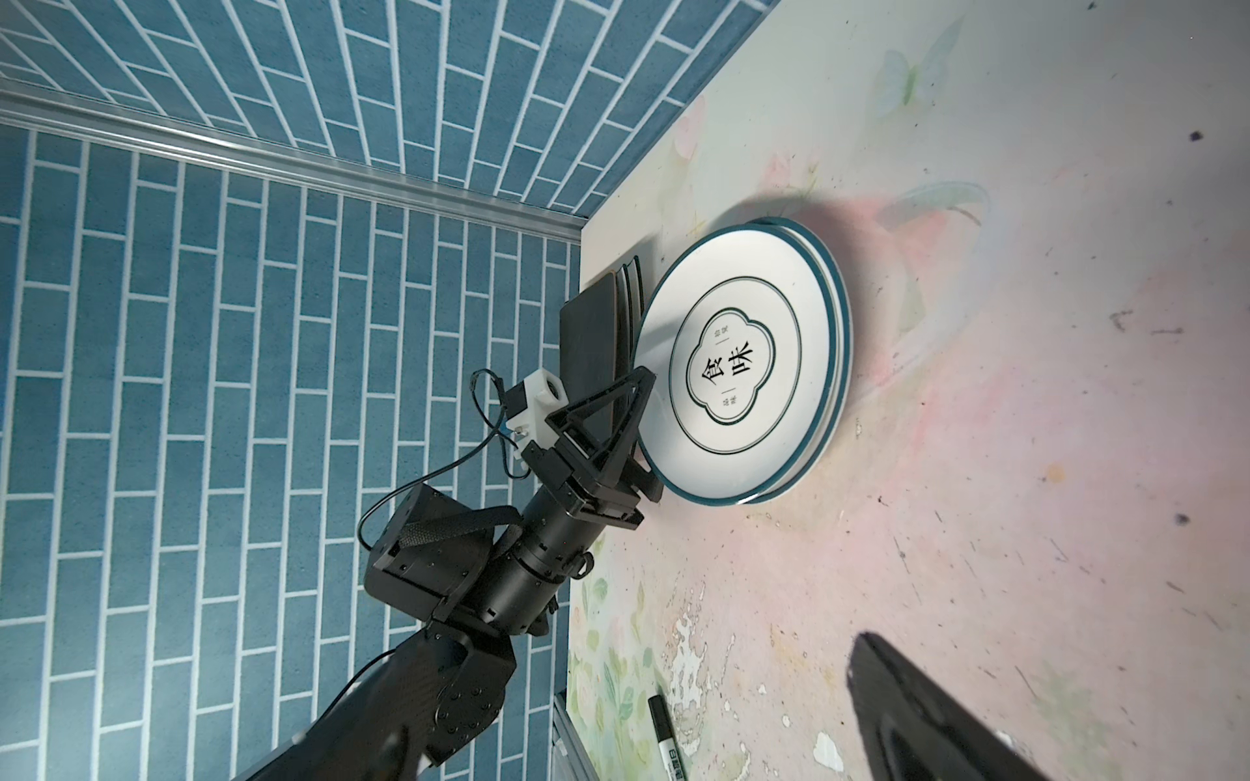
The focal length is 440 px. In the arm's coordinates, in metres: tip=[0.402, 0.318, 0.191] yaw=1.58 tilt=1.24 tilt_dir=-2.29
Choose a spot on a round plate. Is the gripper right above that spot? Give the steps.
Round plate: pixel (739, 323)
Where the gripper would land: (1054, 592)
Offset right in the picture ~ -0.141 m
Offset up in the picture ~ 0.150 m
Picture right, in the arm's axes = (cos(yaw), sin(yaw)) = (cos(1.58), sin(1.58)) = (-0.009, 1.000)
Picture up, in the arm's axes = (-sin(yaw), cos(yaw)) = (-1.000, -0.009)
Move = offset right * picture right + offset up * picture up = -0.141 * (-0.009, 1.000) + 0.150 * (-1.000, -0.009) = (-0.149, -0.142) m
Target = tip + move = (0.402, 0.318) + (-0.149, -0.142) = (0.253, 0.176) m
Distance to move = sqrt((-0.149)**2 + (-0.142)**2) = 0.206 m
Lined up (within 0.02 m)? 0.206 >= 0.02, so no
